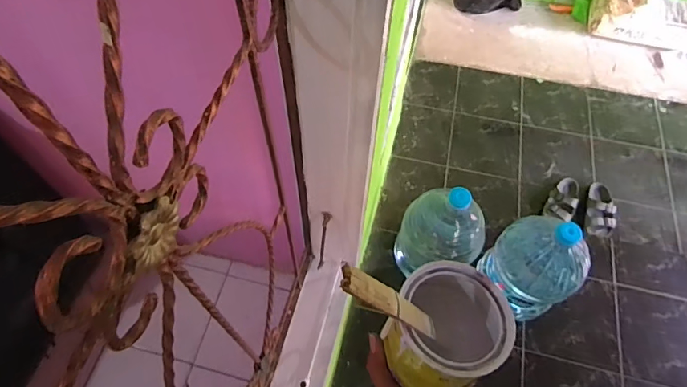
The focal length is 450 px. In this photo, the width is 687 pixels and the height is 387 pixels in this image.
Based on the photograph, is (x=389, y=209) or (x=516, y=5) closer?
(x=389, y=209)

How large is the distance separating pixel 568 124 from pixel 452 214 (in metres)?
1.03

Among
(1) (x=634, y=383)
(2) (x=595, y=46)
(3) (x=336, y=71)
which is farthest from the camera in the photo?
(2) (x=595, y=46)

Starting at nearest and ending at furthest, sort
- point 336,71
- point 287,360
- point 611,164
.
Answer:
1. point 336,71
2. point 287,360
3. point 611,164

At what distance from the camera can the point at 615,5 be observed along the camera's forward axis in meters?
2.23

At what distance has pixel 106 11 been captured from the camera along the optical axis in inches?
9.00

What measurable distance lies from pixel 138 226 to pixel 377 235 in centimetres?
139.0

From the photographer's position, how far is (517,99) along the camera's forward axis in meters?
2.11

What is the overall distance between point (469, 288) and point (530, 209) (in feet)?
5.03

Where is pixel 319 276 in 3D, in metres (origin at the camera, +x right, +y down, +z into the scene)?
(-0.065, 0.206, 1.132)

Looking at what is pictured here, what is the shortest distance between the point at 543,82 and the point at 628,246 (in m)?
0.87

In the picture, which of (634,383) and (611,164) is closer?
(634,383)

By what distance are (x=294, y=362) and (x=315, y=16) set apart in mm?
819

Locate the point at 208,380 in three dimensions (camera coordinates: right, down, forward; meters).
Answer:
(-0.450, 0.611, 1.483)

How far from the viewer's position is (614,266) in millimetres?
1646

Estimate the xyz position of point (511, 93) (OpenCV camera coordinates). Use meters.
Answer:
(0.786, -0.476, 2.132)

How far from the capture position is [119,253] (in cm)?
29.7

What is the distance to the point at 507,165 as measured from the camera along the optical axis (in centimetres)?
195.0

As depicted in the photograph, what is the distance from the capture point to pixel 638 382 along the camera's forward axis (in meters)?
1.45

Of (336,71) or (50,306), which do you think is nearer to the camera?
(50,306)

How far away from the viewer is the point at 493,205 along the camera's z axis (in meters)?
1.80

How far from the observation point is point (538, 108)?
2063 millimetres

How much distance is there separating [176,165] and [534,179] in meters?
1.87
